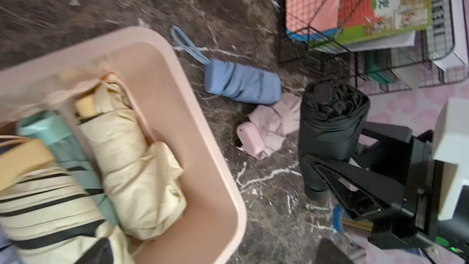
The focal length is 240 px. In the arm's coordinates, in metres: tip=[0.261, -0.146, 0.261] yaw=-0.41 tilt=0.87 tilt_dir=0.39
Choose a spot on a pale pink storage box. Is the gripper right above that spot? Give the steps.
Pale pink storage box: at (180, 262)
Going straight down, the gripper lands at: (94, 186)
Error right in the picture ≈ 0.072 m
Error up in the picture ≈ -0.070 m
Picture right, in the arm's axes = (cos(yaw), sin(yaw)) = (cos(-0.41), sin(-0.41)) = (0.917, -0.399)
Picture up, in the arm's axes = (-sin(yaw), cos(yaw)) = (0.399, 0.917)
Move = error right × picture right + error up × picture up = 0.072 × (0.917, -0.399) + (-0.070) × (0.399, 0.917) = (0.038, -0.093) m
Target = tip + move = (0.261, -0.146) + (0.038, -0.093) = (0.299, -0.239) m
Length of the move = √(0.038² + (-0.093)²) = 0.100 m
Lined up (within 0.02 m)? 0.100 ≥ 0.02, so no
